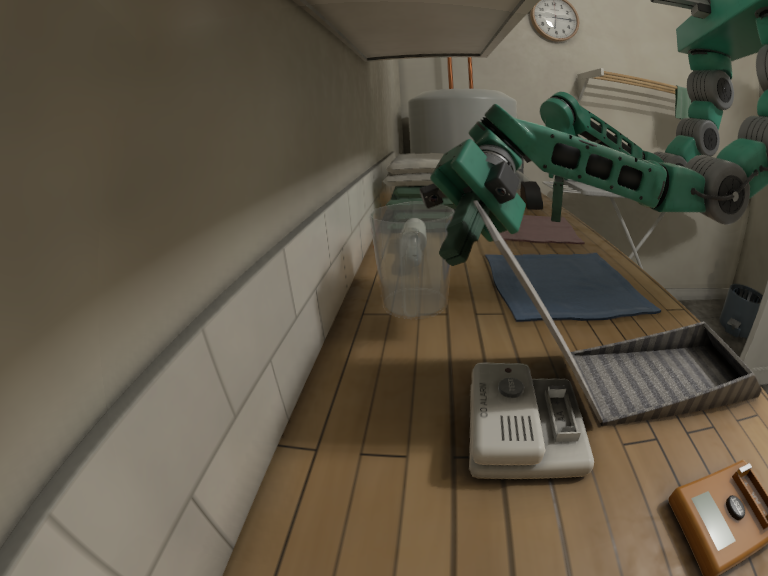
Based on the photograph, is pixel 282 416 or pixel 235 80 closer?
pixel 235 80

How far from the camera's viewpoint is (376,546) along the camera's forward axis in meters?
0.22

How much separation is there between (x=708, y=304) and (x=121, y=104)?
3357 millimetres

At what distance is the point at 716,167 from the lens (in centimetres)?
36.1

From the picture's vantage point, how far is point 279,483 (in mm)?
278

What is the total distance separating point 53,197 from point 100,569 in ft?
0.57

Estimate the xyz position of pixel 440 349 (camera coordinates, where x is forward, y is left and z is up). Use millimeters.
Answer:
(450, -71, -77)

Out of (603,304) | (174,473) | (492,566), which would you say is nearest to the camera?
(174,473)

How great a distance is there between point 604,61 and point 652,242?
49.98 inches

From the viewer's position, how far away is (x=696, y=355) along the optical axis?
1.183 feet

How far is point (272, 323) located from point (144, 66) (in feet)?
0.78

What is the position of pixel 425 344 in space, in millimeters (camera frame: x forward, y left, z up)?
(462, -53, -73)

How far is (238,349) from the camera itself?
0.850 ft

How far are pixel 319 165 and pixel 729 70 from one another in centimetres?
111.9

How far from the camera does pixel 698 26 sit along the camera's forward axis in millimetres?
484

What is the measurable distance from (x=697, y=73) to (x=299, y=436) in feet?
4.15

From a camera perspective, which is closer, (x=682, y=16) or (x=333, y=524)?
(x=333, y=524)

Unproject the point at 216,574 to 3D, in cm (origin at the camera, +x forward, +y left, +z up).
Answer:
(18.4, 12.0, -20.5)

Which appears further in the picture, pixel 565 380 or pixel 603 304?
pixel 603 304

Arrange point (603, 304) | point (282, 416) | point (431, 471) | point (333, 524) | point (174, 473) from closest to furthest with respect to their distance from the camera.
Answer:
point (174, 473) → point (333, 524) → point (431, 471) → point (282, 416) → point (603, 304)

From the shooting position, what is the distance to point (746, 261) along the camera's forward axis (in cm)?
188.2

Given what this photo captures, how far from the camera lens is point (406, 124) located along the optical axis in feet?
6.55

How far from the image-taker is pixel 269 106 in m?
0.33
